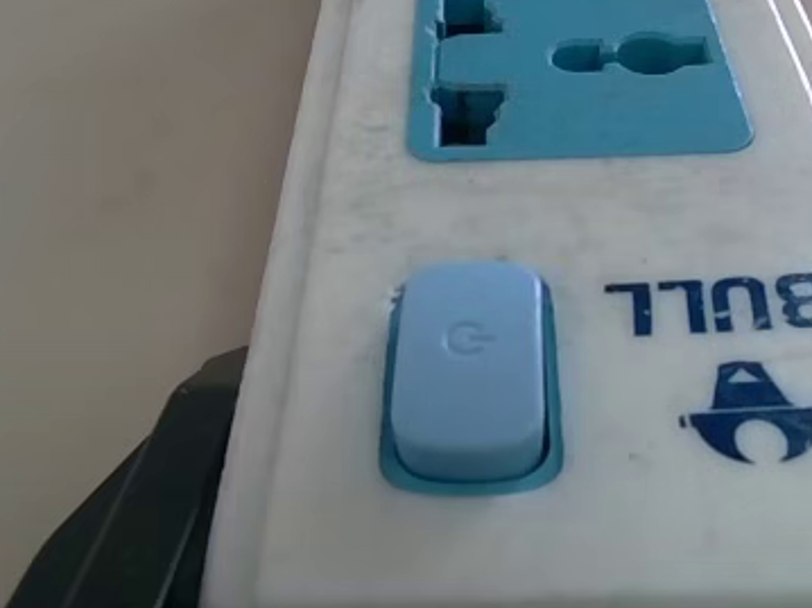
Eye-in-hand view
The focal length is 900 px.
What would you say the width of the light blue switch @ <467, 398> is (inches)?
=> 0.4 in
